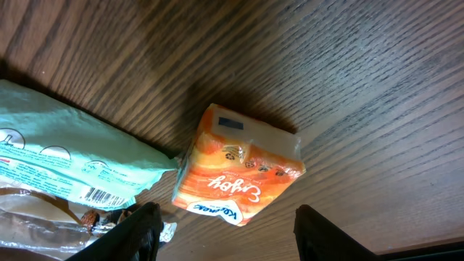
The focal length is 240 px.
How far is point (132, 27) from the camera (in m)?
0.10
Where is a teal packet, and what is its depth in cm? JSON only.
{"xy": [68, 155], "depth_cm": 11.7}
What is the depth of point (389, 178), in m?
0.15
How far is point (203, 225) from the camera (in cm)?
22.3
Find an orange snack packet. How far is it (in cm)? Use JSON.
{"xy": [242, 164], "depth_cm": 11.2}
